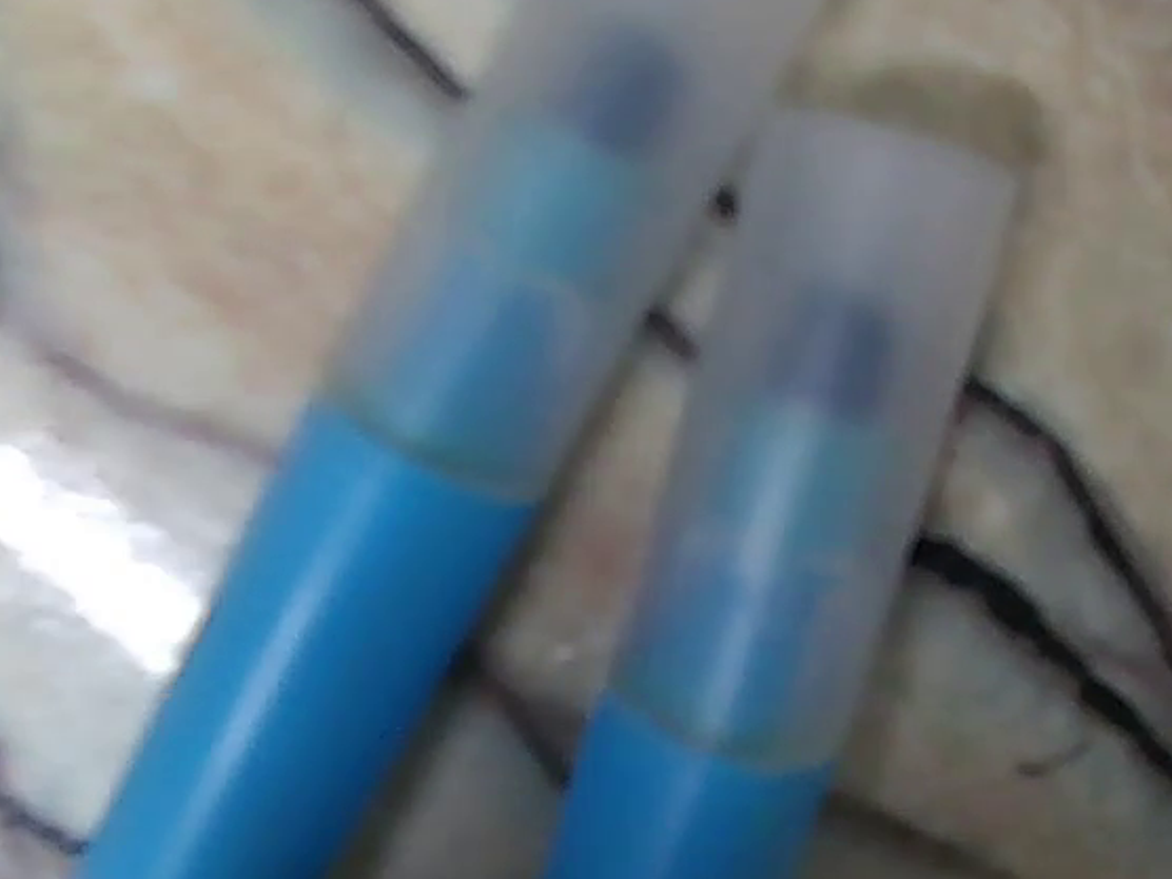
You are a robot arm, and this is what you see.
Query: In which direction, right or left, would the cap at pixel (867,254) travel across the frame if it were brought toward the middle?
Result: Left.
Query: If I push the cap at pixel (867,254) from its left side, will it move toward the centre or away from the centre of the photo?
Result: Away from the centre.
